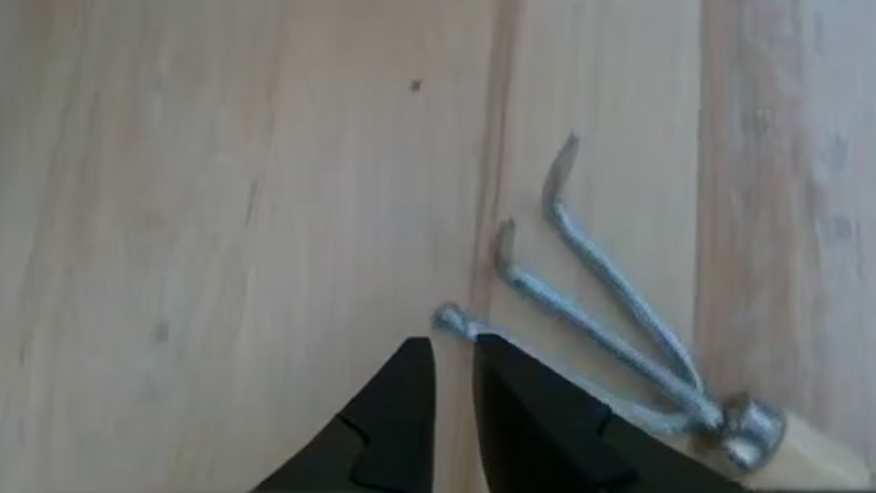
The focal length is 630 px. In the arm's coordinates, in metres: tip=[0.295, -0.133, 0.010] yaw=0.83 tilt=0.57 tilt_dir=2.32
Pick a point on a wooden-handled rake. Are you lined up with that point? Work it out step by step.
Wooden-handled rake: pixel (606, 331)
Spot straight below the gripper: (437, 361)
Offset right in the image ≈ 0.034 m
Offset up in the image ≈ 0.006 m
Image right, in the arm's axes = (cos(yaw), sin(yaw)) = (cos(0.83), sin(0.83)) = (0.675, 0.738)
Image up, in the arm's axes = (-sin(yaw), cos(yaw)) = (-0.738, 0.675)
Move = offset right * image right + offset up * image up = 0.034 * (0.675, 0.738) + 0.006 * (-0.738, 0.675) = (0.019, 0.029) m
Target = tip + move = (0.295, -0.133) + (0.019, 0.029) = (0.314, -0.104) m
Distance to move = sqrt(0.019^2 + 0.029^2) = 0.035 m
Lined up (within 0.02 m)? 0.035 >= 0.02, so no
